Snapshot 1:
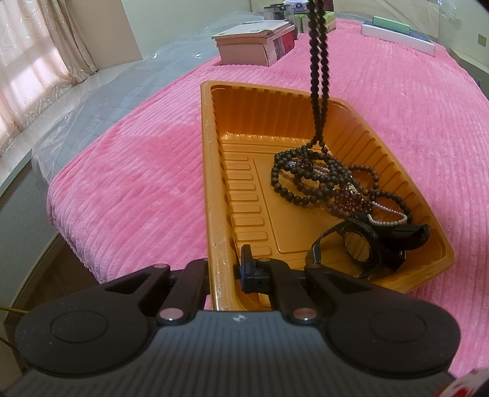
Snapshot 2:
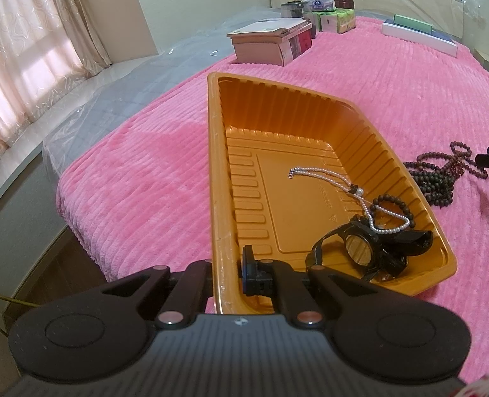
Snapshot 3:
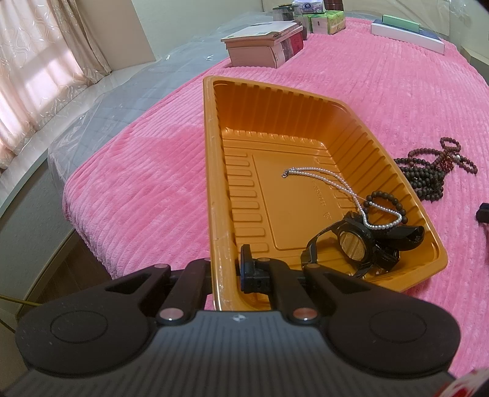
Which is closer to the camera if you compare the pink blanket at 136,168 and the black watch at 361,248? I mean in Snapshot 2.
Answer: The black watch
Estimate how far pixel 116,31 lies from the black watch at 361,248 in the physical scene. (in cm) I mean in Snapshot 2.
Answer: 162.8 cm
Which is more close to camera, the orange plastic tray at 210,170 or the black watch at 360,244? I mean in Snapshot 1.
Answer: The orange plastic tray
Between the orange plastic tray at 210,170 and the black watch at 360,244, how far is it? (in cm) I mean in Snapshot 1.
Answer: 13.7 cm
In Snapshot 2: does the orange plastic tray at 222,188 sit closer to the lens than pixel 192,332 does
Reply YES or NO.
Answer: NO
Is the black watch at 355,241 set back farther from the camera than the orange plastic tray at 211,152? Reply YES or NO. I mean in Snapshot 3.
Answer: YES
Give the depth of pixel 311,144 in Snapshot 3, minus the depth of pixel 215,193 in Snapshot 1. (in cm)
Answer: 16.6 cm
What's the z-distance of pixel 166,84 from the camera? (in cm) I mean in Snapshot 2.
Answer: 61.3 cm
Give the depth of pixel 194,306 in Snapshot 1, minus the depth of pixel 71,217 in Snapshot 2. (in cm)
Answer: -27.3 cm
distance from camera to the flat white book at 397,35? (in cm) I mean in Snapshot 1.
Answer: 59.8 cm
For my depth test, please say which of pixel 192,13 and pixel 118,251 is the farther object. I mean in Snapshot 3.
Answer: Pixel 192,13
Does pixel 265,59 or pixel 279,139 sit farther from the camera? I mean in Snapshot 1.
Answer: Pixel 265,59
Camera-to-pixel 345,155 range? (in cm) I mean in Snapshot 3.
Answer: 26.8 cm
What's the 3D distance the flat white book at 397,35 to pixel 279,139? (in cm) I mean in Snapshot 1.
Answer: 91.5 cm
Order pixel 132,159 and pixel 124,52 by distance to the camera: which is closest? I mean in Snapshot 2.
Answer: Pixel 132,159
